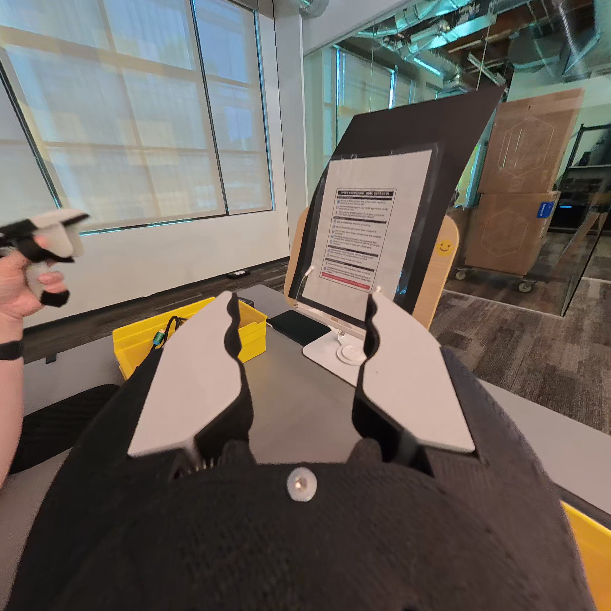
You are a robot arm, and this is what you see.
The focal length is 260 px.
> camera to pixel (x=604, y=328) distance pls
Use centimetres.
195.7 cm
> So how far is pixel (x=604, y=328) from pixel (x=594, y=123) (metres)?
4.306 m
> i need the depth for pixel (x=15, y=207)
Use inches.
79.6 in
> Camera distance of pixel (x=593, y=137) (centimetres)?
404.4 cm
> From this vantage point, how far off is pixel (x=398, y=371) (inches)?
3.2 in
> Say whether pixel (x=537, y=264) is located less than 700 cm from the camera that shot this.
yep
